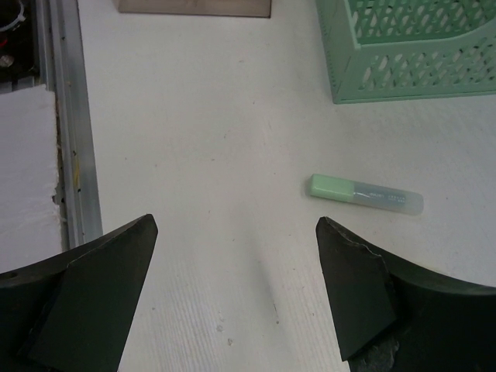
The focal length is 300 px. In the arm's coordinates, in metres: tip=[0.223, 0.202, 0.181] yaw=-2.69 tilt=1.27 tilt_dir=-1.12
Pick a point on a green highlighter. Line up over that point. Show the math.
Green highlighter: at (366, 195)
Where the gripper would land: (244, 268)
Offset right in the image ≈ 0.123 m
Offset up in the image ≈ 0.071 m
Image right, in the arm's axes = (cos(yaw), sin(yaw)) = (cos(-2.69), sin(-2.69)) = (-0.900, -0.436)
Image up, in the arm's axes = (-sin(yaw), cos(yaw)) = (0.436, -0.900)
Move = offset right · image right + offset up · image up = 0.123 · (-0.900, -0.436) + 0.071 · (0.436, -0.900) = (-0.080, -0.118) m
Goal = tip + move = (0.223, 0.202) + (-0.080, -0.118) = (0.143, 0.084) m
Length of the move = √((-0.080)² + (-0.118)²) = 0.143 m
Lined up before moving (within 0.02 m)? 0.143 ≥ 0.02, so no
